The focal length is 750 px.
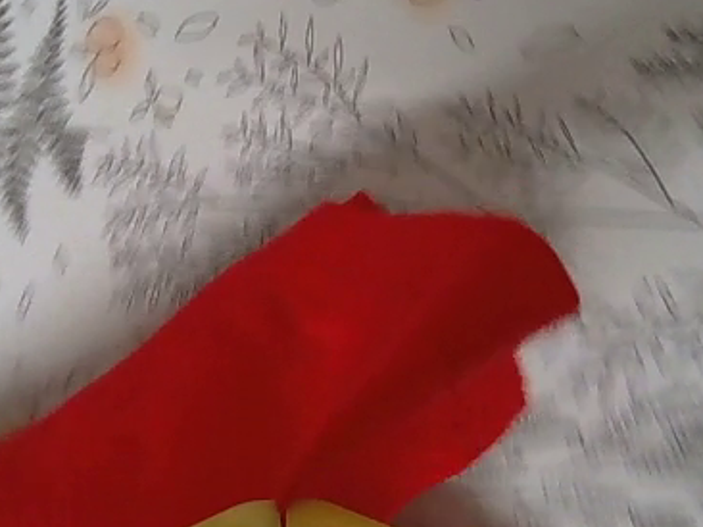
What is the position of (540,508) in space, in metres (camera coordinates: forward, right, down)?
(0.167, 0.040, 0.053)

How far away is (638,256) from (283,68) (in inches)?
3.44

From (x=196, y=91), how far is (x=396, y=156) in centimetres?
5.1

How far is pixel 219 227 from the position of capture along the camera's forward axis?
177 millimetres

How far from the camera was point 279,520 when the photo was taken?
3.31 inches

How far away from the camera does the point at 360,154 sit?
0.170 metres

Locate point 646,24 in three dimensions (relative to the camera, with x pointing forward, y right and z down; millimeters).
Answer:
(159, 60, -49)

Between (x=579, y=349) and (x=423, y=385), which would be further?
(x=579, y=349)

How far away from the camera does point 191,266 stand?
0.179 meters

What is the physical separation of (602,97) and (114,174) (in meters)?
0.113

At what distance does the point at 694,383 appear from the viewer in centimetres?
16.0

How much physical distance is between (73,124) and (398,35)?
0.272ft

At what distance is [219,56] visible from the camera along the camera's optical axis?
0.575 feet

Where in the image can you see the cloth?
(287, 368)

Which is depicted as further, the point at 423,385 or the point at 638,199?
the point at 638,199

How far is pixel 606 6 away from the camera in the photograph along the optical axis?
16.0 cm

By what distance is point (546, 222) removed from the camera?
16.4cm
